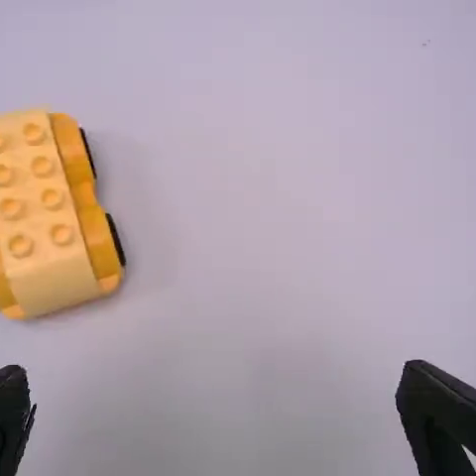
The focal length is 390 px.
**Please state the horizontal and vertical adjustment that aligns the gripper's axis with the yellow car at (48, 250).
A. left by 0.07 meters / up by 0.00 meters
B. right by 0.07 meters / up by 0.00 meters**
A

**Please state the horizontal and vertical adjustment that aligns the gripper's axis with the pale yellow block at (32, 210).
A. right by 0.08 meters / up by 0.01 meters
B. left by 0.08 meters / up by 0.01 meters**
B

